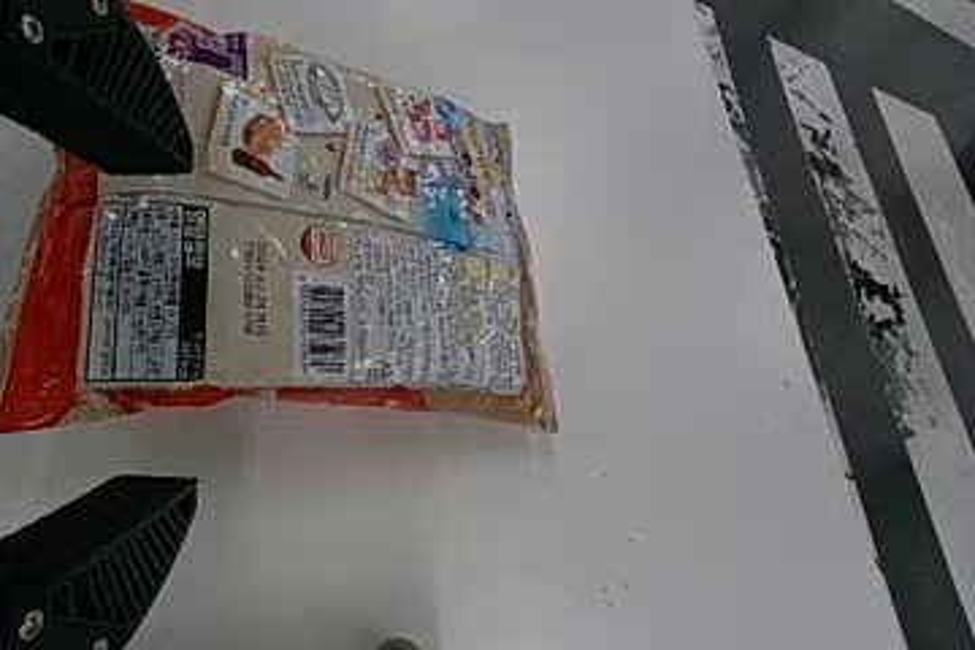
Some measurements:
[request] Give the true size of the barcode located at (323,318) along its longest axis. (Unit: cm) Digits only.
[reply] 3.2
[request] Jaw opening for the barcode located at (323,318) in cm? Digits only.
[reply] 1.7
